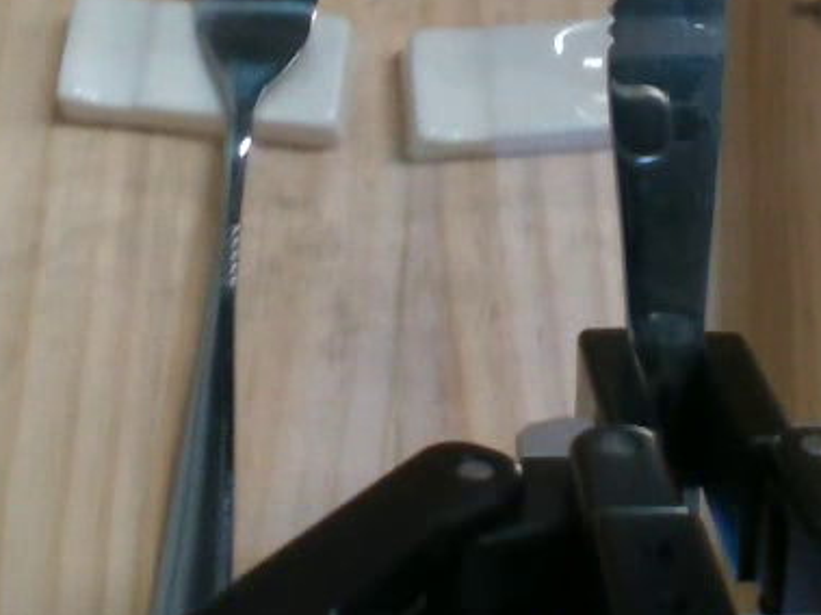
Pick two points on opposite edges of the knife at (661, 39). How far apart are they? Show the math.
Physical size ≈ 1.4 cm
Edges: (614, 37), (725, 43)
Size in the image = √((725 - 614)² + (43 - 37)²) = 111 px
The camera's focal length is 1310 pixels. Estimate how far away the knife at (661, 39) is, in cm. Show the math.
Depth = focal length × physical size / size in the image = 1310 × 1.4 / 111 = 16.5 cm
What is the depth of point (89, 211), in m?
0.341
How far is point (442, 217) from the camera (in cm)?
34.1
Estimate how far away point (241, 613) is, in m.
0.111
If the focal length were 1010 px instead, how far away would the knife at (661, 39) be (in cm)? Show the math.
Depth = focal length × physical size / size in the image = 1010 × 1.4 / 111 = 12.7 cm
